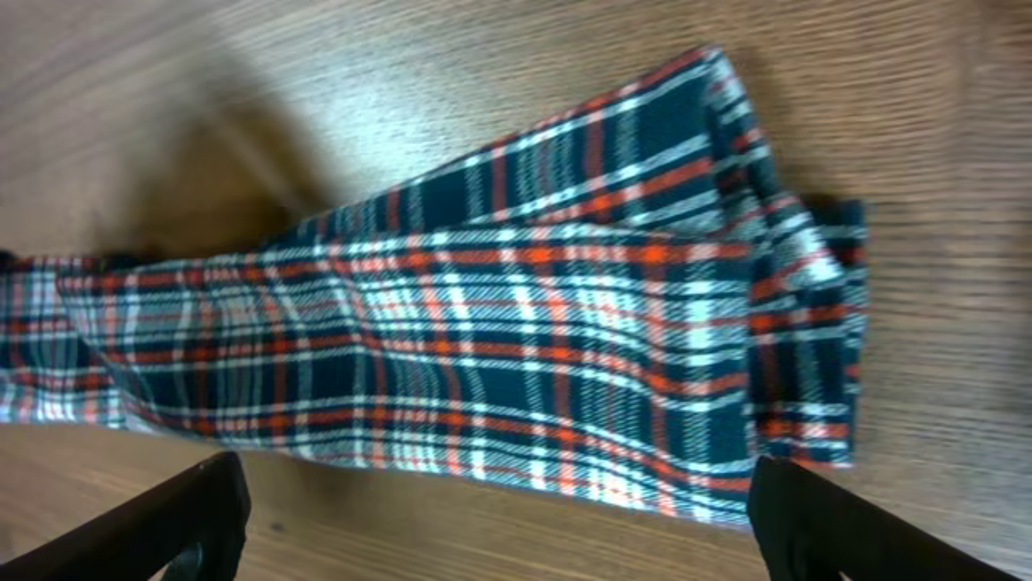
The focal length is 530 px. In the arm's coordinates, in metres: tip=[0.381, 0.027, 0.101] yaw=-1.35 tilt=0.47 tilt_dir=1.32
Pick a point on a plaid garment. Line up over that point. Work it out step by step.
Plaid garment: pixel (565, 323)
Going straight down, the gripper lands at: (612, 351)
Offset right in the picture ~ -0.018 m
Offset up in the picture ~ 0.006 m
Picture right, in the arm's axes = (cos(yaw), sin(yaw)) = (cos(-1.35), sin(-1.35)) = (0.219, -0.976)
Picture up, in the arm's axes = (-sin(yaw), cos(yaw)) = (0.976, 0.219)
Move = offset right * picture right + offset up * picture up = -0.018 * (0.219, -0.976) + 0.006 * (0.976, 0.219) = (0.002, 0.019) m
Goal = tip + move = (0.381, 0.027) + (0.002, 0.019) = (0.383, 0.046) m
Distance to move = sqrt(0.002**2 + 0.019**2) = 0.019 m
Lined up already (within 0.02 m)? 0.019 < 0.02, so yes
